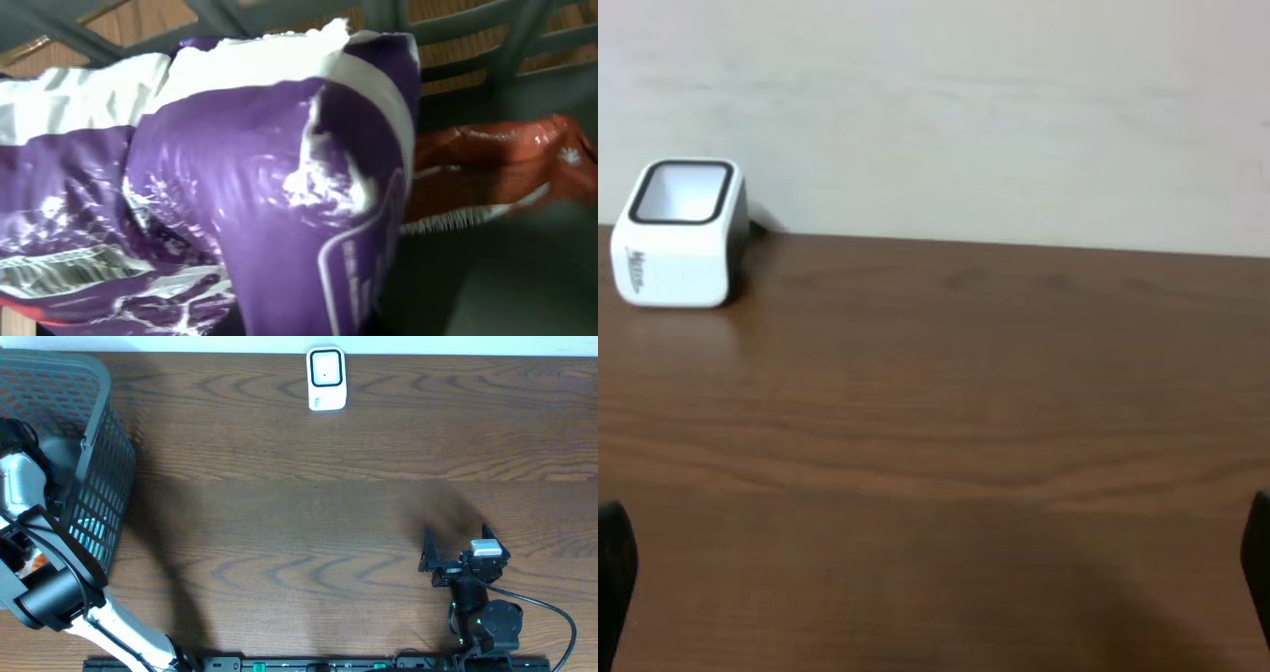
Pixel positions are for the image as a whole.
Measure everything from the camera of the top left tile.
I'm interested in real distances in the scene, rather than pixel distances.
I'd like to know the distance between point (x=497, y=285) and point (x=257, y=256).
~0.116 m
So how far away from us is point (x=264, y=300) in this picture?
~0.055 m
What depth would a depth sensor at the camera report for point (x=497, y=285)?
~0.122 m
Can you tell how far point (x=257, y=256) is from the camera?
~0.053 m
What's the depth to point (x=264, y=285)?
~0.054 m
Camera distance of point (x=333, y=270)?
~0.052 m
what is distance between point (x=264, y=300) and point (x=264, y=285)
~0.003 m
